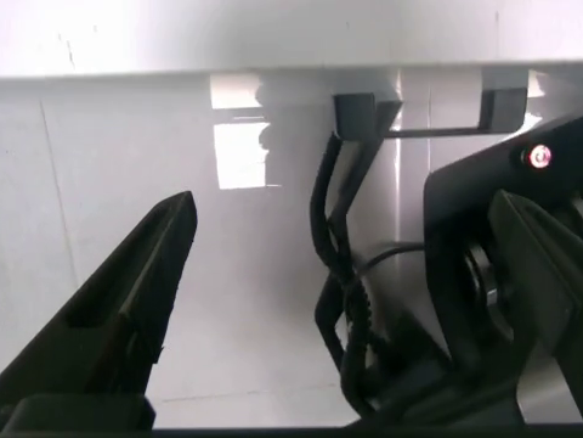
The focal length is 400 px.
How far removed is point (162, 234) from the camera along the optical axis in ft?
0.354

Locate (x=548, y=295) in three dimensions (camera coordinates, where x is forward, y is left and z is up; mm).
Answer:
(91, -63, -19)

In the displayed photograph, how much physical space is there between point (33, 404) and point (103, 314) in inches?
0.90

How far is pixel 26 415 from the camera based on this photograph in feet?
0.207

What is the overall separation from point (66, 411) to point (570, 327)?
0.331ft

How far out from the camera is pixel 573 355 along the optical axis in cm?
8.4

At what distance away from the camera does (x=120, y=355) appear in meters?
0.080

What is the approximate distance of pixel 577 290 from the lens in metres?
0.082

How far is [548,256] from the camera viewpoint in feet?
0.304

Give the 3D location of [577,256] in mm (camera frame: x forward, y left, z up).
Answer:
(90, -69, -9)

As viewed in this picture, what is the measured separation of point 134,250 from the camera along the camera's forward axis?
0.102m

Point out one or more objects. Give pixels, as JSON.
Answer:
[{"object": "black handle", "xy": [355, 118]}]

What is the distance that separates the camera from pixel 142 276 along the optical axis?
9.5 cm
